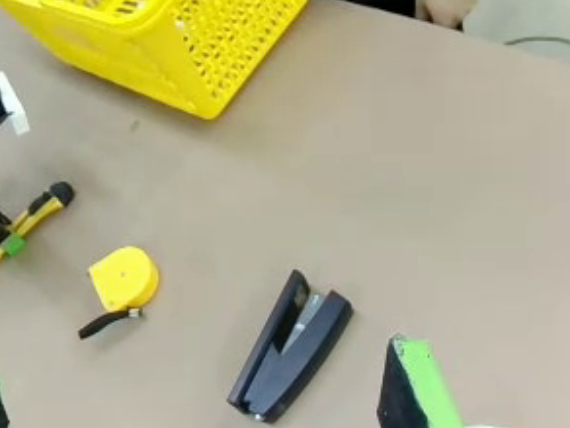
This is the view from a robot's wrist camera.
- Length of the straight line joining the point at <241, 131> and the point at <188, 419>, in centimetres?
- About 29.2 cm
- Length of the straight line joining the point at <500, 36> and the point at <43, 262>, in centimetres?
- About 150.8 cm
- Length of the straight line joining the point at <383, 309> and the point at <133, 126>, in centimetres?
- About 36.0 cm
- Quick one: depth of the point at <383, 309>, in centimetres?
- About 56.9 cm
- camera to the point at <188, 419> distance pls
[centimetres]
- About 56.8 cm
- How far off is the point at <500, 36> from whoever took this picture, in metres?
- About 1.838 m
